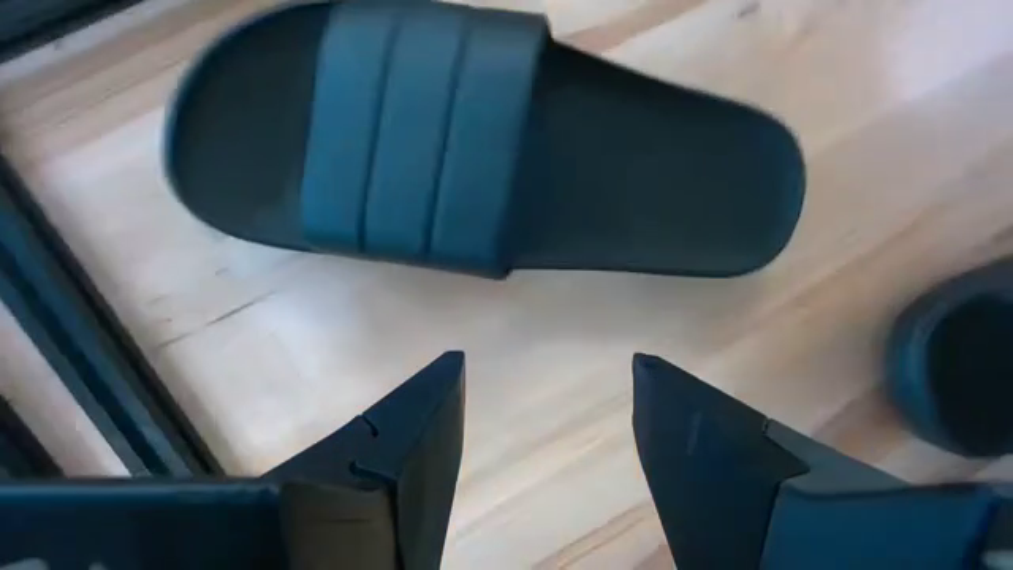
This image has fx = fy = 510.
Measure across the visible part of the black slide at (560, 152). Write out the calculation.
True size ≈ 26.0 cm
Opposite edges: (177, 99), (802, 186)
Apparent size = √((802 - 177)² + (186 - 99)²) = 631 px
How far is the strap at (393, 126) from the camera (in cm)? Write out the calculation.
True size ≈ 7.3 cm
Opposite edges: (312, 114), (520, 146)
Apparent size = √((520 - 312)² + (146 - 114)²) = 210 px
Depth = focal length · true size / apparent size = 510 · 7.3 / 210 = 17.7 cm
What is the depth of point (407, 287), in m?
0.235
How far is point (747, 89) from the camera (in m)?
0.252
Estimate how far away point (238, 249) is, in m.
0.220
